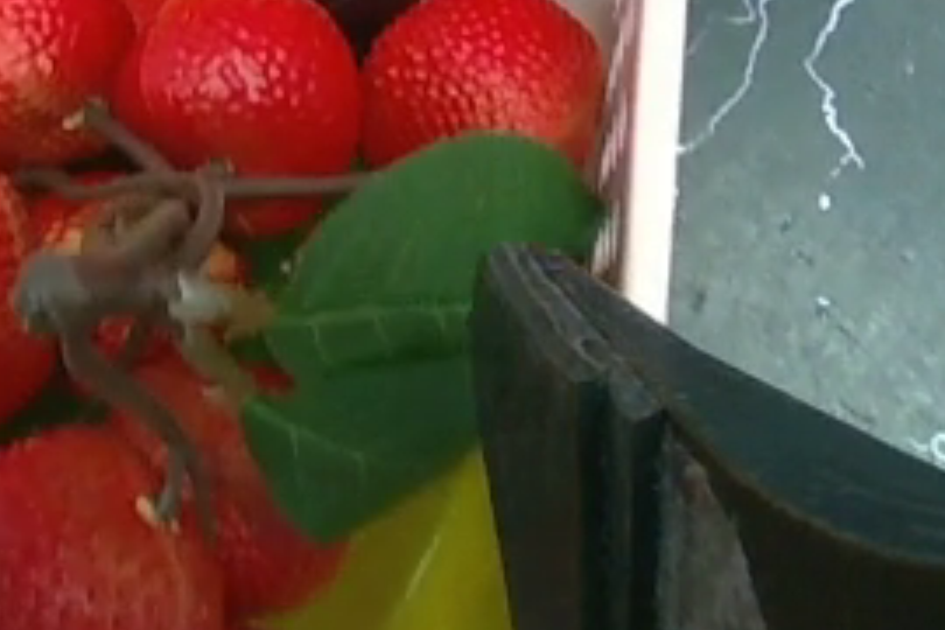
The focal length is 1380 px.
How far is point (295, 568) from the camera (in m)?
0.183
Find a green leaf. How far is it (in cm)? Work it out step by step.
Pixel: (372, 327)
Edge pixels: (288, 507), (511, 139)
Apparent size = sqrt((511 - 288)^2 + (507 - 139)^2) = 430 px
True size ≈ 5.2 cm
Distance = focal length * true size / apparent size = 1380 * 5.2 / 430 = 16.7 cm
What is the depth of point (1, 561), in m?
0.152
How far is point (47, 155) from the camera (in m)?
0.200
